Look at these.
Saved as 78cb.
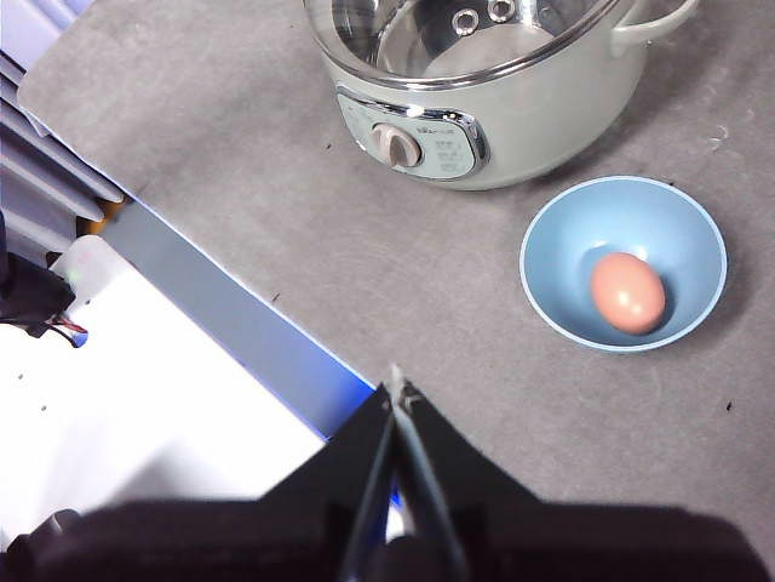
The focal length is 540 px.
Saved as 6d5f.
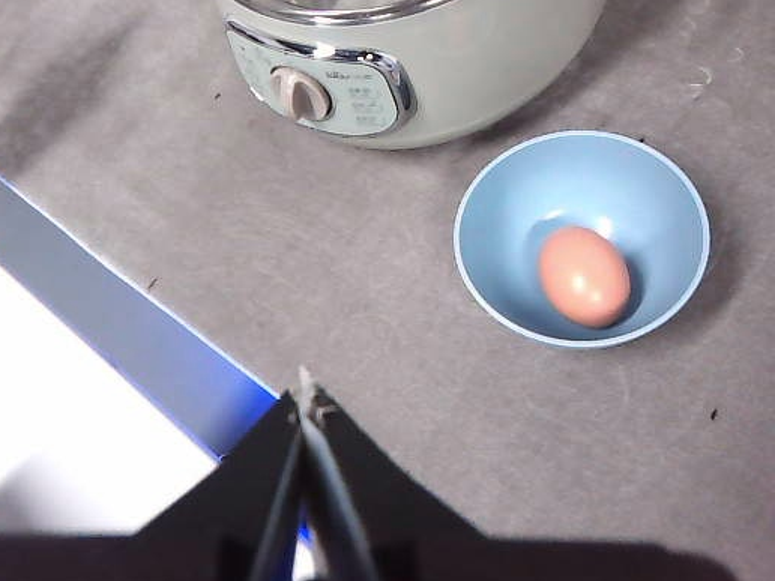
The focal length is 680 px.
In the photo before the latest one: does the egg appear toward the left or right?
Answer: Right
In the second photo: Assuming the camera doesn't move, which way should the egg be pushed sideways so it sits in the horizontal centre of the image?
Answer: Left
